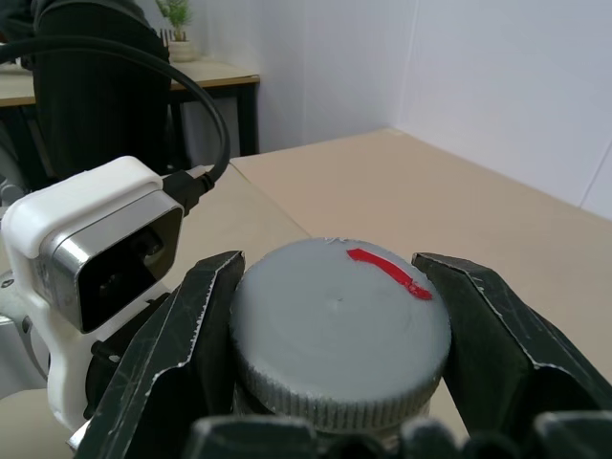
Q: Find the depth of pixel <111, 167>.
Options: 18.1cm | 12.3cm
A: 12.3cm
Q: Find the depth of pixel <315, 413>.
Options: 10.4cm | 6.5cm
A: 6.5cm
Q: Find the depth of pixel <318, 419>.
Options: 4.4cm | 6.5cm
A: 6.5cm
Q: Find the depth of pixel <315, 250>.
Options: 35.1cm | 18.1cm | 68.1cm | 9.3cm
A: 9.3cm
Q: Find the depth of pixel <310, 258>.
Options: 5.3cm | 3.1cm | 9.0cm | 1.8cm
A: 9.0cm
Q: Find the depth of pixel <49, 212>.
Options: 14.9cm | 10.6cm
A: 10.6cm
